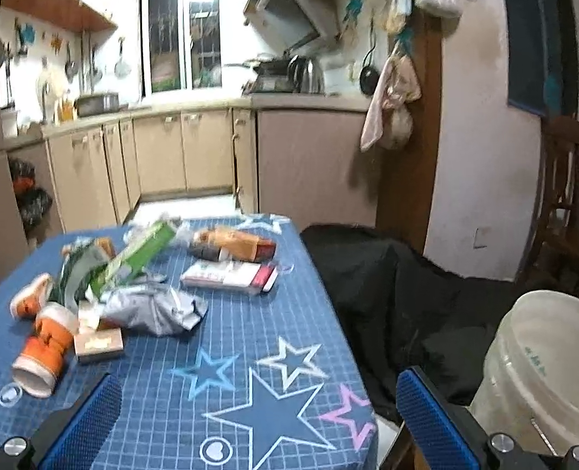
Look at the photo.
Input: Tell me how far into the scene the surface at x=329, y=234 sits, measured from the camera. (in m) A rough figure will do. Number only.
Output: 1.18
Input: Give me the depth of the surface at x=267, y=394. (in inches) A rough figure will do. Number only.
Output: 11
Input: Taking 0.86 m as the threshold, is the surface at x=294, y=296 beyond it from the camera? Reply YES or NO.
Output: NO
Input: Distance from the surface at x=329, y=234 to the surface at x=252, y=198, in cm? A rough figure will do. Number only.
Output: 36
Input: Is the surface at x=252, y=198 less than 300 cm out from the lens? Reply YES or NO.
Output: YES
